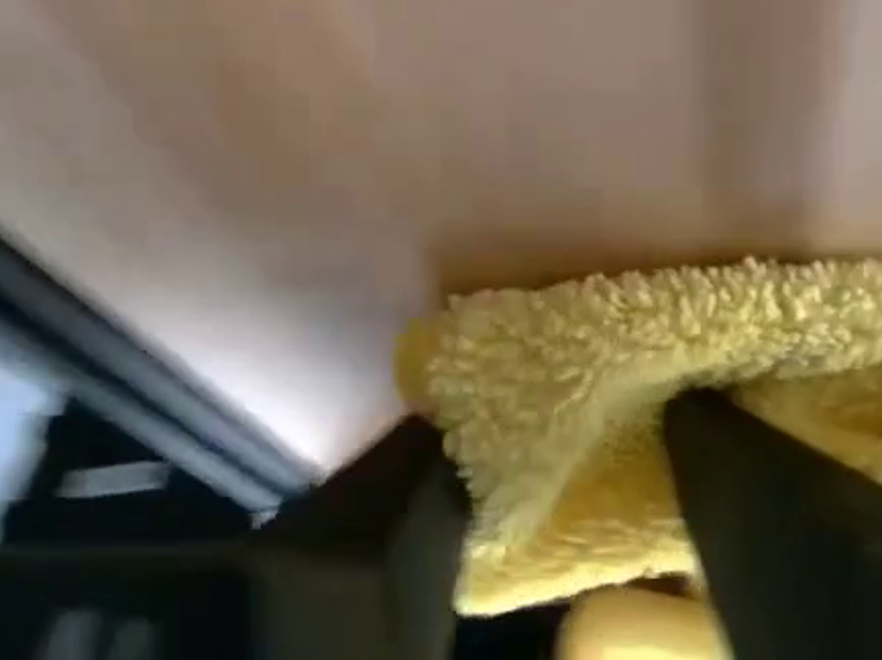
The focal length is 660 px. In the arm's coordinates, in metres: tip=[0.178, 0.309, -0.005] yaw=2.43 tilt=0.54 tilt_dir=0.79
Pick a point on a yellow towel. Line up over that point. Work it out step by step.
Yellow towel: at (536, 386)
Where the gripper would land: (585, 410)
Gap right in the picture ~ -0.007 m
Gap up in the picture ~ 0.022 m
Picture right, in the arm's axes = (cos(yaw), sin(yaw)) = (cos(2.43), sin(2.43)) = (-0.757, 0.653)
Picture up, in the arm's axes = (-sin(yaw), cos(yaw)) = (-0.653, -0.757)
Move = gap right * picture right + gap up * picture up = -0.007 * (-0.757, 0.653) + 0.022 * (-0.653, -0.757) = (-0.009, -0.021) m
Goal = tip + move = (0.178, 0.309) + (-0.009, -0.021) = (0.169, 0.288) m
Distance to move = sqrt((-0.009)**2 + (-0.021)**2) = 0.023 m
Lined up before moving (within 0.02 m)? 0.023 >= 0.02, so no
